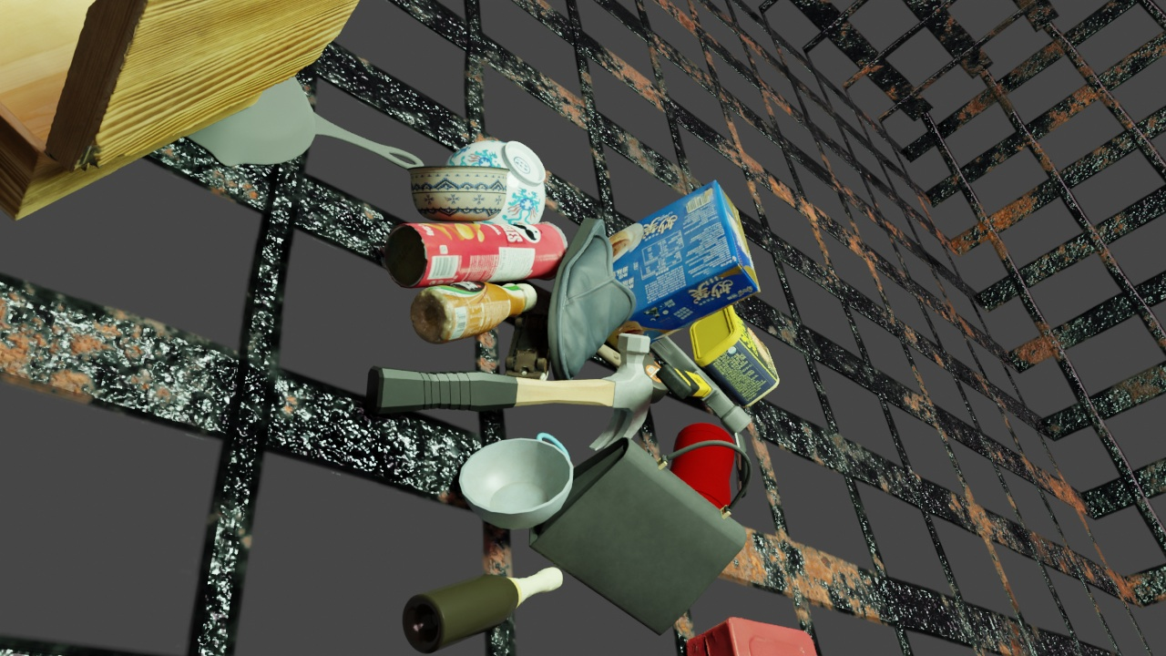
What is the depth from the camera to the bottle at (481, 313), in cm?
90.7
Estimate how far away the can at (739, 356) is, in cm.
122.3
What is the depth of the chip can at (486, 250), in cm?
94.8
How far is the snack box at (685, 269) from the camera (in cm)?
109.2
